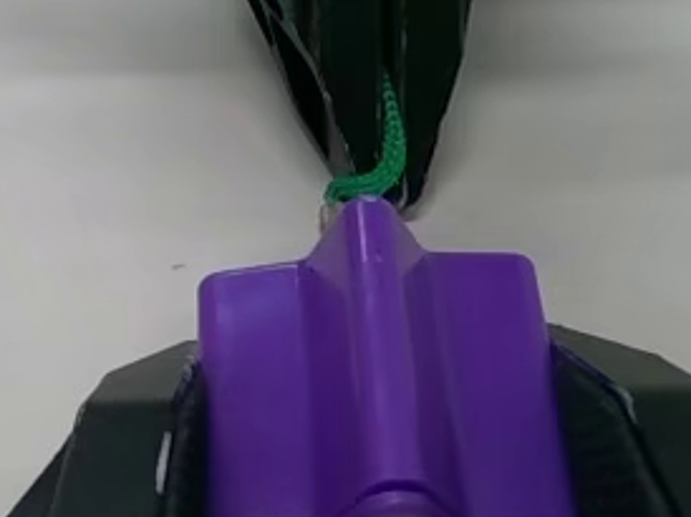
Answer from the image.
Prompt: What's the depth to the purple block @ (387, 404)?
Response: 7.5 cm

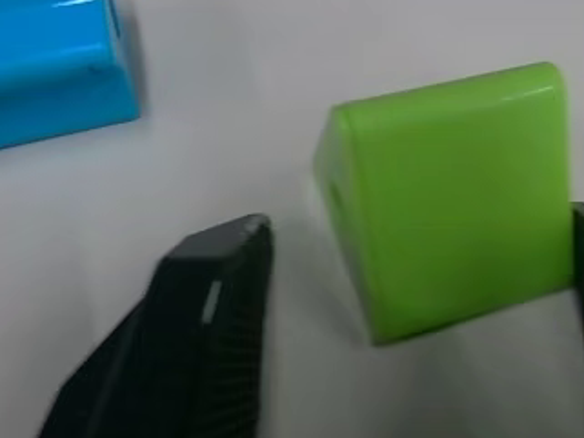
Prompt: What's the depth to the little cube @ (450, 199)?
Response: 9.0 cm

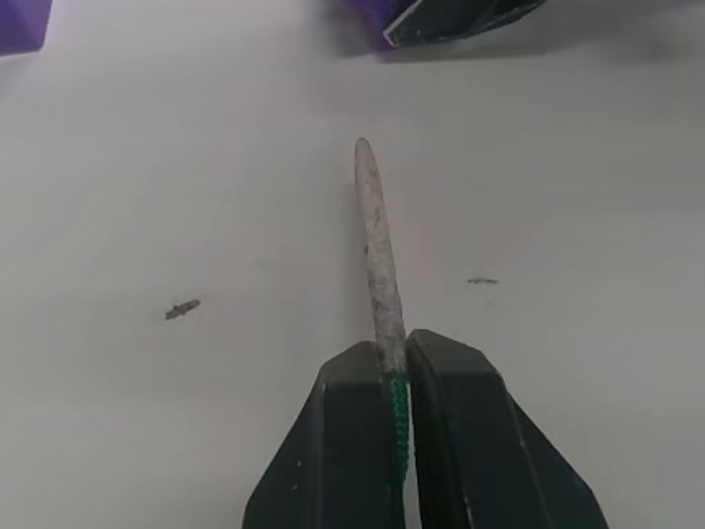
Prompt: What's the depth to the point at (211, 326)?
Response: 12.1 cm

